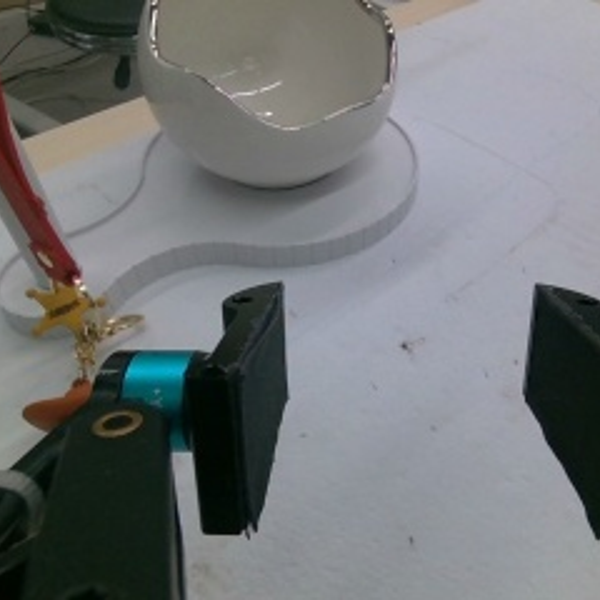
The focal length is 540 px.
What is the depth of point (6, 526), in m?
0.060
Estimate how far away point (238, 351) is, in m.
0.080
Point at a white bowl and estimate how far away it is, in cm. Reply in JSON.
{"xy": [268, 71], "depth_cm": 33.5}
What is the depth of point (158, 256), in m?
0.273
